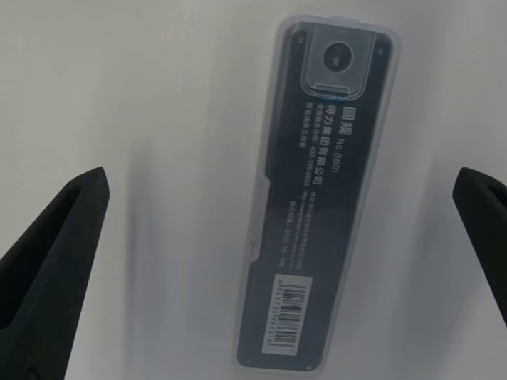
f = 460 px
In reality, the case seen at (321, 198) is 3 centimeters wide.
